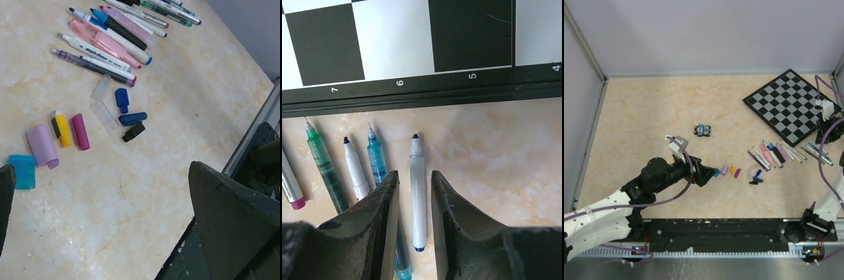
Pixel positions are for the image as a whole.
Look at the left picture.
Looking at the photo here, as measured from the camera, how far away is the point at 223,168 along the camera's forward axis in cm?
45.7

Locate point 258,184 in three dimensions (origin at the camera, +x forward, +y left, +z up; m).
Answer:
(0.470, -0.179, -0.067)

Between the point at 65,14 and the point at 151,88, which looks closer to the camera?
the point at 65,14

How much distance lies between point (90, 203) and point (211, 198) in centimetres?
20.7

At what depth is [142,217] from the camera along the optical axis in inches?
13.32

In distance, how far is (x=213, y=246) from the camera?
12.2 cm

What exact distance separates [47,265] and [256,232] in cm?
22.4

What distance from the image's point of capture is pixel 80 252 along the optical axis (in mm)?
281

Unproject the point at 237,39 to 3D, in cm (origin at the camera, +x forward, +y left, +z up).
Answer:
(65.8, -21.0, 22.1)

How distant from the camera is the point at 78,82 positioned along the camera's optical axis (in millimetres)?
357

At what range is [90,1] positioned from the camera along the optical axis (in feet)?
1.404

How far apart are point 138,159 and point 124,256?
0.115 meters

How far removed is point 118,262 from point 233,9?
0.619m

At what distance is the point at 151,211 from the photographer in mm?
349

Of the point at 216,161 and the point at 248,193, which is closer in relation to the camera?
the point at 248,193

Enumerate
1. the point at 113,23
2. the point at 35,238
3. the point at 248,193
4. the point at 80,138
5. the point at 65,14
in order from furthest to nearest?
1. the point at 113,23
2. the point at 65,14
3. the point at 80,138
4. the point at 35,238
5. the point at 248,193

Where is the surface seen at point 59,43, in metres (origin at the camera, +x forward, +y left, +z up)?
(0.362, 0.105, 0.124)

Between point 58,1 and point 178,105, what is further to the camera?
point 178,105

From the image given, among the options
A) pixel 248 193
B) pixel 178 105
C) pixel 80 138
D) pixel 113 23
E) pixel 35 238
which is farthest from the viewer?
pixel 178 105

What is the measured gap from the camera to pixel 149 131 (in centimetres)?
39.6

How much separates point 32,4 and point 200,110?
0.296 meters

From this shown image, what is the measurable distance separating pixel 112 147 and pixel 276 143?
0.842ft

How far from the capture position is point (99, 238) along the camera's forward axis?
29.8 centimetres
